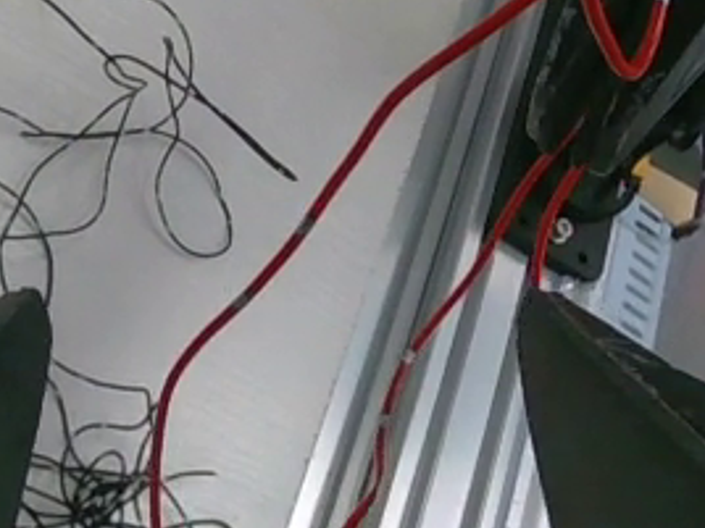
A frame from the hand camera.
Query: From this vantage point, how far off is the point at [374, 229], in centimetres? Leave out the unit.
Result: 49.5
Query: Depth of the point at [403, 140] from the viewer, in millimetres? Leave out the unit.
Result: 519
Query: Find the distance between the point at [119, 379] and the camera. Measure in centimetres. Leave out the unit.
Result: 41.0
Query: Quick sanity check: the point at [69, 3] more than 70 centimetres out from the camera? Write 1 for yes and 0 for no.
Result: 0
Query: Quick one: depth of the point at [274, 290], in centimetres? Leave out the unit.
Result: 45.9
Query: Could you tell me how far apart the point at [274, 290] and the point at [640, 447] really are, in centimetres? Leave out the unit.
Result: 36.1
